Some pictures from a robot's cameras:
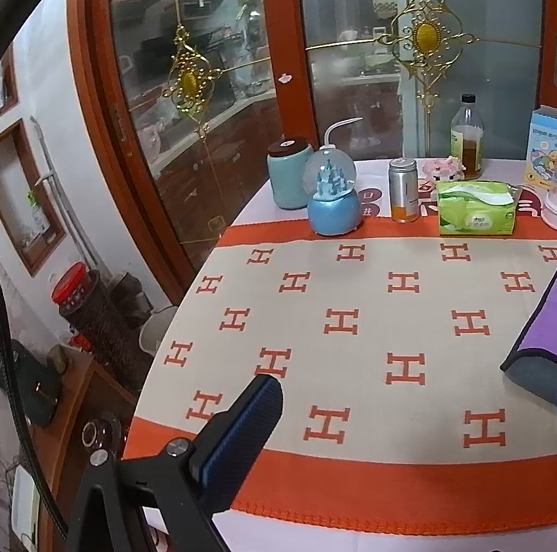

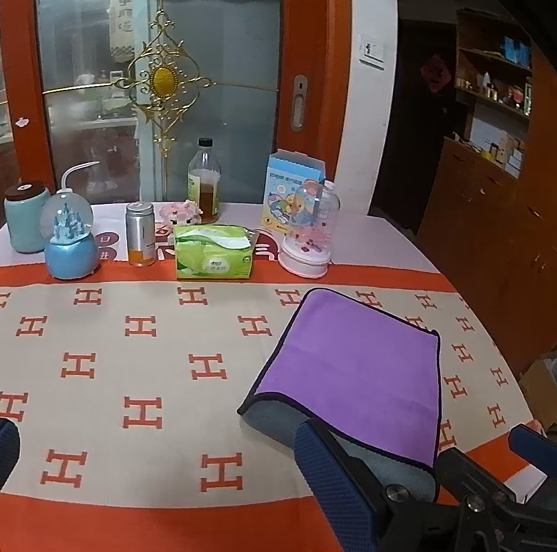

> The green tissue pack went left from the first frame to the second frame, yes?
Yes
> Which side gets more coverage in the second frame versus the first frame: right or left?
Right
